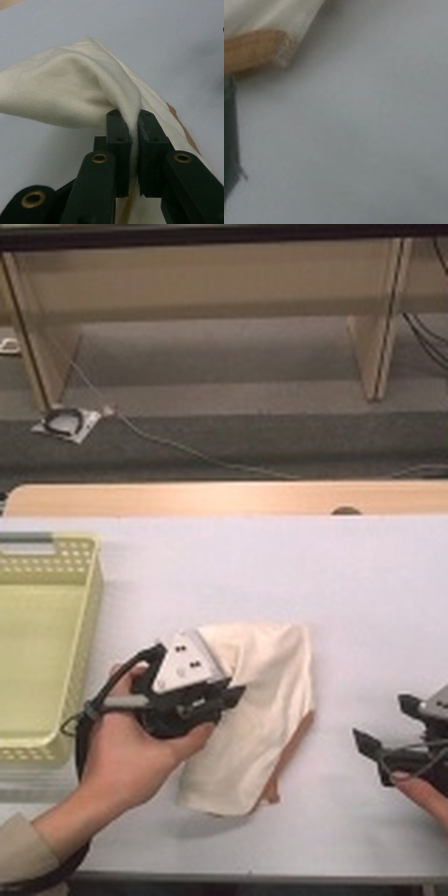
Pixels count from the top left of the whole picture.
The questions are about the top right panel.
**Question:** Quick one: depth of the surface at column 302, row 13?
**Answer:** 176 millimeters

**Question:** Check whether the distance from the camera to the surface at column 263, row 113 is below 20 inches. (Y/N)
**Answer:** Y

